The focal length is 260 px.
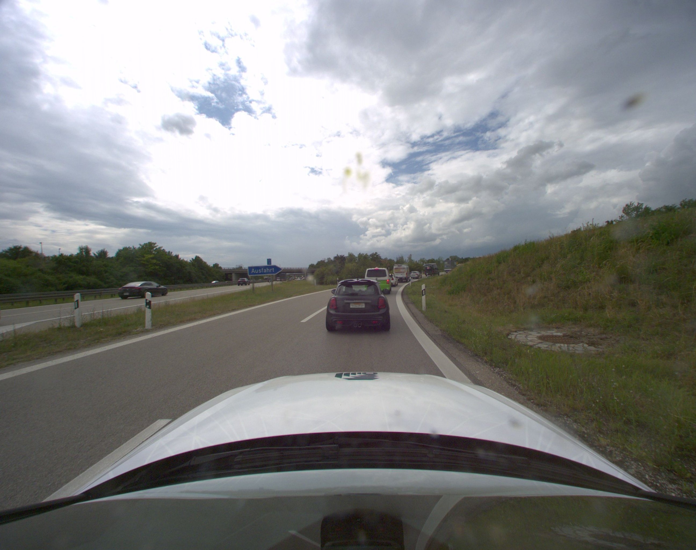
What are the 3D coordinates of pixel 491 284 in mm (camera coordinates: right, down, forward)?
(7560, 594, 14205)

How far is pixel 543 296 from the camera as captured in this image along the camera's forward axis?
933 cm

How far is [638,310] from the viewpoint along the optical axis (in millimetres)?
5999

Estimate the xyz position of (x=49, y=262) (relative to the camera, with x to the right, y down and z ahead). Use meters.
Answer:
(-50.64, -1.80, 43.47)

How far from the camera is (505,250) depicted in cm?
2008

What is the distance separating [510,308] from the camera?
32.4ft

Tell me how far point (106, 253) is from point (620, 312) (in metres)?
104

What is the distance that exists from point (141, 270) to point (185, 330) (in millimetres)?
70979

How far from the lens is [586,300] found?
7.23 metres

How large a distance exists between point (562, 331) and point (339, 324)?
548 cm

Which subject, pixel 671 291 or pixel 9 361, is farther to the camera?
pixel 671 291

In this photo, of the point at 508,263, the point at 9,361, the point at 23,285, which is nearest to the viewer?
the point at 9,361

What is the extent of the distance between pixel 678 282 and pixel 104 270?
7365 centimetres

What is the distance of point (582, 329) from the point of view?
6202mm

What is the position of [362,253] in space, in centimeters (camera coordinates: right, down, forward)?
(260, -550, 7298)

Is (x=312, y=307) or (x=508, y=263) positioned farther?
(x=508, y=263)

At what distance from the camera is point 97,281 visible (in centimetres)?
4630

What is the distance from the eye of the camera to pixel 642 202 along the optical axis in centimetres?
4497

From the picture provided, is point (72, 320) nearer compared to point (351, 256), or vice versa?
point (72, 320)

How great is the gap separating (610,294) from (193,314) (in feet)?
46.6

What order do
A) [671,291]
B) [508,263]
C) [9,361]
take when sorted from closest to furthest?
[9,361] → [671,291] → [508,263]

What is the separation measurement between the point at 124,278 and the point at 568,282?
239 feet

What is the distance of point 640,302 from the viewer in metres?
6.04
